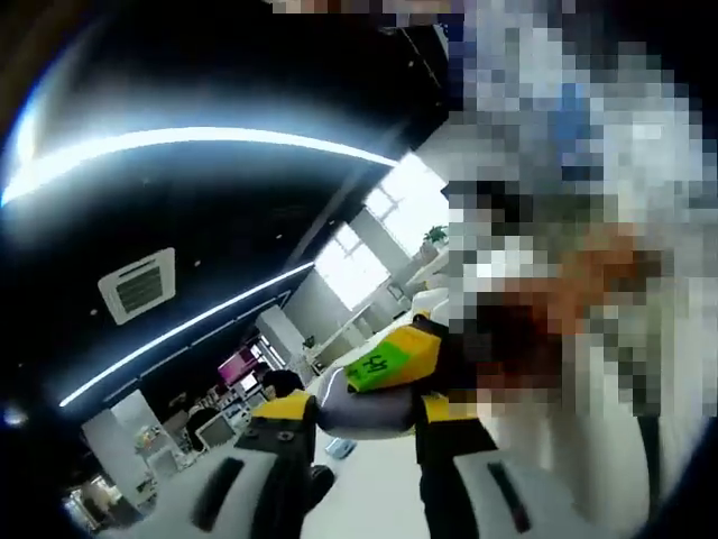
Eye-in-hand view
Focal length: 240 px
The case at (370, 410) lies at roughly 10 centimeters from the camera.
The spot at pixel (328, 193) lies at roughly 375 centimeters from the camera.
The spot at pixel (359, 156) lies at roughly 321 centimeters from the camera.
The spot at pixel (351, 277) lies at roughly 548 centimeters from the camera.
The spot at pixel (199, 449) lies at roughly 159 centimeters from the camera.
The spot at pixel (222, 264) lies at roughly 304 centimeters from the camera.
